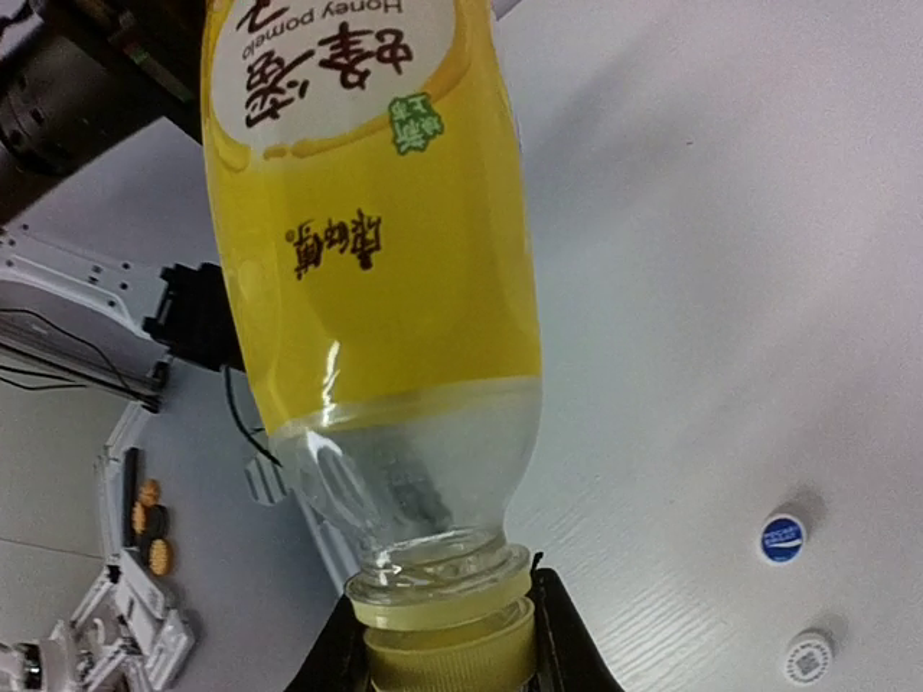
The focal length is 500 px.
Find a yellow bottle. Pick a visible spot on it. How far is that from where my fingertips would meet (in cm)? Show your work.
Where the fingertips would meet: at (448, 599), depth ≈ 9.3 cm
Yellow bottle: at (361, 133), depth ≈ 6.6 cm
Ahead = object depth - fingertip depth = 6.6 - 9.3 = -2.7 cm
Right of the fingertips ≈ -1.2 cm
Down from the fingertips ≈ -8.3 cm
Distance = √(ahead² + right² + down²) = √((-2.7)² + (-1.2)² + (-8.3)²) = 8.8 cm
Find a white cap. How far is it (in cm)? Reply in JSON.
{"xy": [809, 656], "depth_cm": 18.7}
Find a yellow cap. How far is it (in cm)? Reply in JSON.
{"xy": [485, 655], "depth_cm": 6.8}
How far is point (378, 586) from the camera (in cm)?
7.3
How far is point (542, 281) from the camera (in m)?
0.374
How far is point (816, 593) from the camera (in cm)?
20.2
